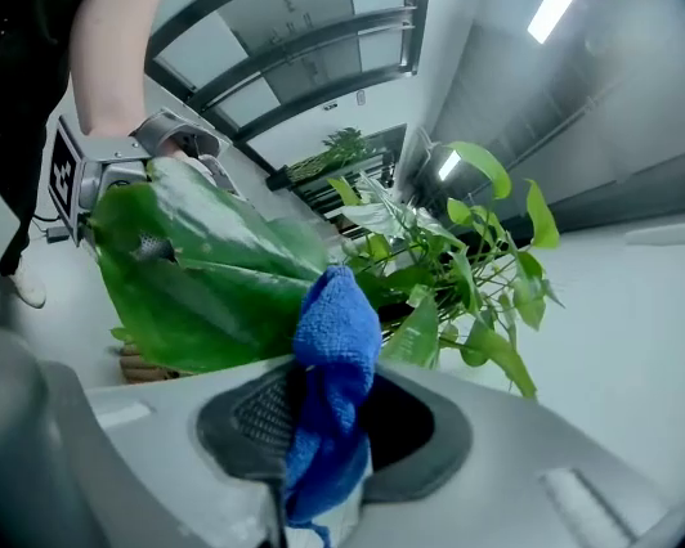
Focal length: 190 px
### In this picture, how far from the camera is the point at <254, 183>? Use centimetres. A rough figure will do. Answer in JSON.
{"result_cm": 257}

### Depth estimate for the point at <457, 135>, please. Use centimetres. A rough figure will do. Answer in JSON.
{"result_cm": 259}

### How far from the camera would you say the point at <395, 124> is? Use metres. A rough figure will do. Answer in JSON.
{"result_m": 2.80}

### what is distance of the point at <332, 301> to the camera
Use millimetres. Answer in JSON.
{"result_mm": 96}

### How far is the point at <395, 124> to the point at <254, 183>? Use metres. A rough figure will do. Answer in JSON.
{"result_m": 2.59}

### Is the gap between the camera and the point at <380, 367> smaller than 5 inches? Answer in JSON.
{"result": true}

